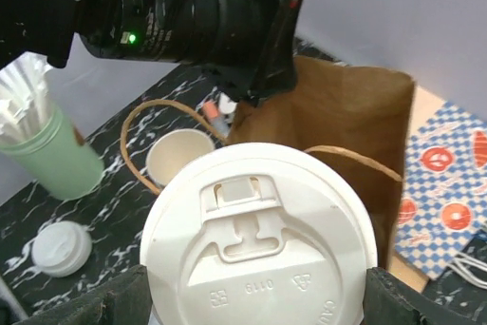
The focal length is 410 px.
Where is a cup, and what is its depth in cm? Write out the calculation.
Location: (183, 144)
Edges: (147, 173), (203, 132)
Span in the image = √((203 - 147)² + (173 - 132)²) = 69 px
Physical span ≈ 8.8 cm
Distance from the camera = focal length · physical span / span in the image = 410 · 8.8 / 69 = 52.3 cm
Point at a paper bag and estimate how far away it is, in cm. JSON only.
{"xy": [346, 109], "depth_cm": 38.9}
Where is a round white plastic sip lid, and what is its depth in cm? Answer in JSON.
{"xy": [258, 255], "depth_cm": 14.1}
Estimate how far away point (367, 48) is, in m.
0.764
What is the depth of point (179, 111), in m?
0.787
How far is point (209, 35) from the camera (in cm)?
25.8
